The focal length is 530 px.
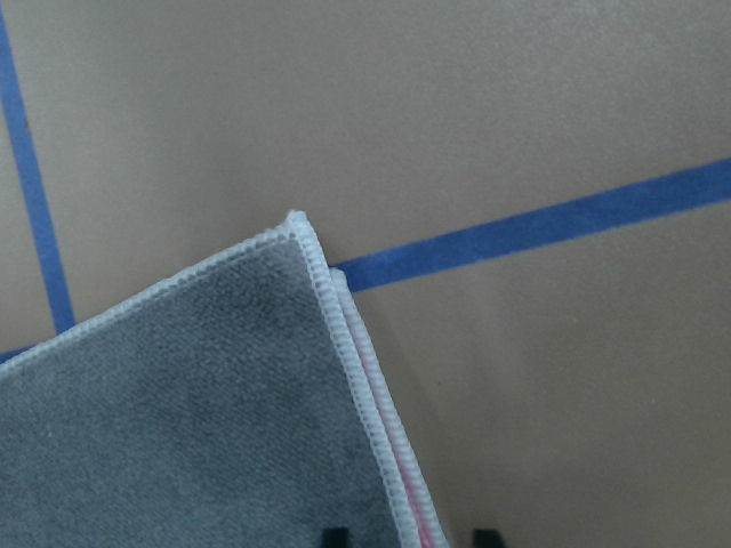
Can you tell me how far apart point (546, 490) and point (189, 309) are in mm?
121

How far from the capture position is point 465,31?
0.149 m

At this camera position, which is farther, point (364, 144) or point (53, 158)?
point (53, 158)

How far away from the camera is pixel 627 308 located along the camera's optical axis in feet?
0.457

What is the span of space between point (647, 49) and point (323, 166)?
0.093 m

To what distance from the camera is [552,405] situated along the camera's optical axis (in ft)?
0.479

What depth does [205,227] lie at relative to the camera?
17.7cm

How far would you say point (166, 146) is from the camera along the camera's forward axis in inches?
7.10

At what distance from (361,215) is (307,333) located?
0.040 meters

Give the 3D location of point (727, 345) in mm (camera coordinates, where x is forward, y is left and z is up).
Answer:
(133, -91, -19)

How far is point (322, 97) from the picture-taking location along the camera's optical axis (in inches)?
6.41

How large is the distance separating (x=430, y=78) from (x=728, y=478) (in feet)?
0.437

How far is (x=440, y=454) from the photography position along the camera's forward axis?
15.6 cm

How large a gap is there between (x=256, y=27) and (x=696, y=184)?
0.136 meters

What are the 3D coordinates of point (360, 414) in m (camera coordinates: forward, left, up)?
(0.155, 0.002, -0.042)

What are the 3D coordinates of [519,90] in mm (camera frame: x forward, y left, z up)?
(145, -42, 50)

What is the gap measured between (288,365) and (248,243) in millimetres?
40

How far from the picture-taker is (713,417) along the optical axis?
5.29 inches

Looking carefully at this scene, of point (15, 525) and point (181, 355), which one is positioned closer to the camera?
point (181, 355)

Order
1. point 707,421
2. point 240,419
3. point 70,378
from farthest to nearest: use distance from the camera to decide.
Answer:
point 70,378, point 240,419, point 707,421

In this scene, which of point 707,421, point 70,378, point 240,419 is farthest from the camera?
point 70,378

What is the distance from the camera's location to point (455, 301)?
153mm
